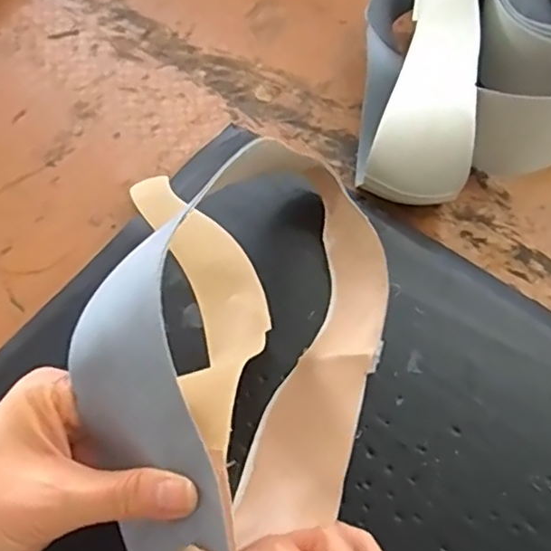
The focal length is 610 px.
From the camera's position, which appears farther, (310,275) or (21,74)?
(21,74)

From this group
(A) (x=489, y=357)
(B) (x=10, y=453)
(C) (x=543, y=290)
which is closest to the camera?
(B) (x=10, y=453)

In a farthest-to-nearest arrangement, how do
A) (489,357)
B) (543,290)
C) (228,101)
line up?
(228,101)
(543,290)
(489,357)

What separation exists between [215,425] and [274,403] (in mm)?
87

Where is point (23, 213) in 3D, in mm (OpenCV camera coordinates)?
(-177, -44, 444)

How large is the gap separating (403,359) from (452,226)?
0.397 feet

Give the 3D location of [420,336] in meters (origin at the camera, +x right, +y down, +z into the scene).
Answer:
(0.092, 0.038, 0.381)

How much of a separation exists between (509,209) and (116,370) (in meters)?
0.319

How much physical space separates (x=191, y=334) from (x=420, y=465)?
0.522 ft

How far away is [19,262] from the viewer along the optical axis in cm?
42.8

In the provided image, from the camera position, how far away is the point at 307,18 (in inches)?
20.87

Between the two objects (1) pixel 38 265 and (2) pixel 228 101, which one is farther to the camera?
(2) pixel 228 101

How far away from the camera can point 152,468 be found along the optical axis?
0.266 meters

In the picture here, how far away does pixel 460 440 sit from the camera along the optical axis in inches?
13.99

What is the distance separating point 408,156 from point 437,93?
54 millimetres

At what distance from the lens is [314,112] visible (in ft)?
1.608

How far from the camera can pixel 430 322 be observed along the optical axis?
0.384 metres

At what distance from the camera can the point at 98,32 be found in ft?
1.709

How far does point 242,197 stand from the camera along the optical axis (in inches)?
16.91

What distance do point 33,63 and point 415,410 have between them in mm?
403

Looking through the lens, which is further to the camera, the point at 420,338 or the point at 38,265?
the point at 38,265

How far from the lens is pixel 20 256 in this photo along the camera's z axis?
16.93 inches

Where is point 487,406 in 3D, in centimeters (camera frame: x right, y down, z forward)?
(13.1, 8.1, 36.9)
